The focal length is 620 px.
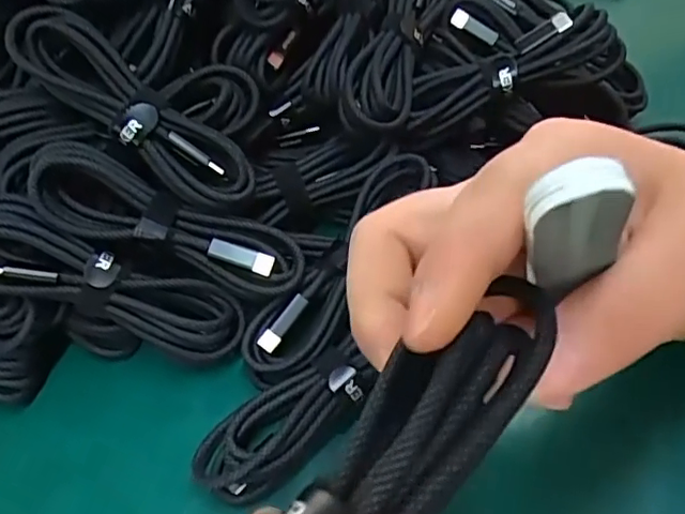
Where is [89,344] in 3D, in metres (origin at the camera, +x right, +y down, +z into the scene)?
(-0.110, 0.038, 0.271)

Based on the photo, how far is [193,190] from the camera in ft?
0.835

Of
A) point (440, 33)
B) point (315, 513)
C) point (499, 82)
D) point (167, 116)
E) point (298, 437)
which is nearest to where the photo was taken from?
point (315, 513)

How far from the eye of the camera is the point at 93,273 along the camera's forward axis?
0.800ft

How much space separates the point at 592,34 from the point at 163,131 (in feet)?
0.628

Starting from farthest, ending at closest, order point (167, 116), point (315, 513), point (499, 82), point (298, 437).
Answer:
point (499, 82) → point (167, 116) → point (298, 437) → point (315, 513)

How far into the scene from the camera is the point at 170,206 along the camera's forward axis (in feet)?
0.840

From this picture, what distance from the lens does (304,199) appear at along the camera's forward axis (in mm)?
292

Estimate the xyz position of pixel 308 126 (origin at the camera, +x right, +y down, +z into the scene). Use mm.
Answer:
(-17, -67, 322)

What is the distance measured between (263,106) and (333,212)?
62mm

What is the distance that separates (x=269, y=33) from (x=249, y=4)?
0.015 m

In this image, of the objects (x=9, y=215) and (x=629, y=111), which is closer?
(x=9, y=215)

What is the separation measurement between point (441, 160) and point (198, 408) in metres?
0.164

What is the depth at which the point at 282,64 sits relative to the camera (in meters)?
0.308

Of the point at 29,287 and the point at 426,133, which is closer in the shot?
the point at 29,287

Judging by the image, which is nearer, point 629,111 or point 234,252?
point 234,252

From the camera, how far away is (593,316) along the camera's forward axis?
133 mm

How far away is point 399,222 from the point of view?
6.23 inches

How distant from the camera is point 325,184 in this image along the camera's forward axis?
0.291m

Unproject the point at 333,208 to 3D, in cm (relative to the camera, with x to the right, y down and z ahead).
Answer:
(-0.4, -2.4, 30.7)

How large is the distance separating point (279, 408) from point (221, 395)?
3.5cm

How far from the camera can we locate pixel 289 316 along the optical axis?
256 mm
